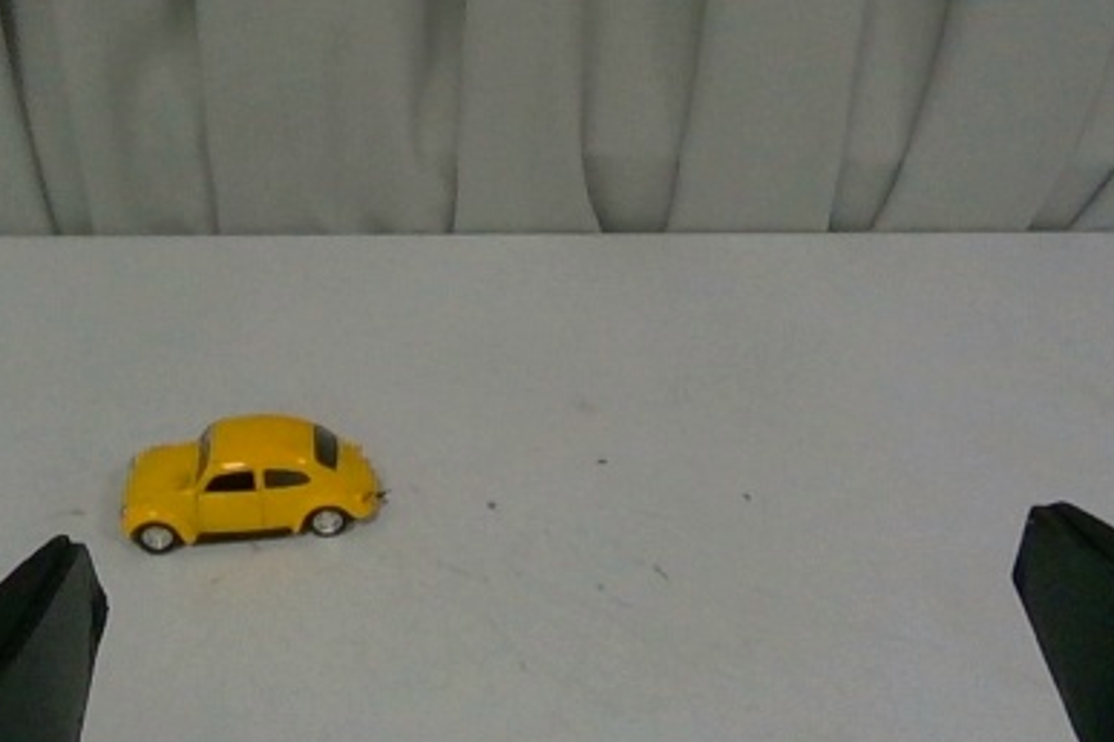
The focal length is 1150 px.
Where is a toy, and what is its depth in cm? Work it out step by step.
Pixel: (263, 475)
Edges: (124, 492), (370, 468)
Apparent size = sqrt((370 - 124)^2 + (492 - 468)^2) = 247 px
Real size ≈ 9.8 cm
Distance = focal length * real size / apparent size = 1150 * 9.8 / 247 = 45.6 cm
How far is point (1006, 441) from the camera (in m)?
0.528
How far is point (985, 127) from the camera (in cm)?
61.5
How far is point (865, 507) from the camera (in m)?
0.488
